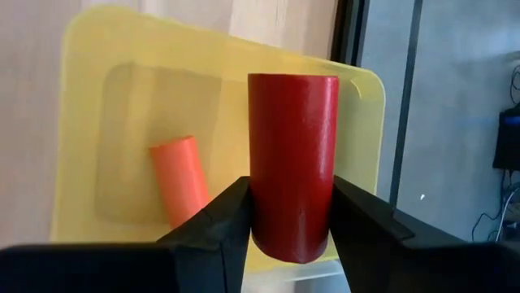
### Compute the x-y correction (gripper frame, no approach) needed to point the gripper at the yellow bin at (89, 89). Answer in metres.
Go 0.118 m left and 0.031 m up.

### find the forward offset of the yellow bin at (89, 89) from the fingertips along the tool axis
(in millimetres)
Something like 71 mm.

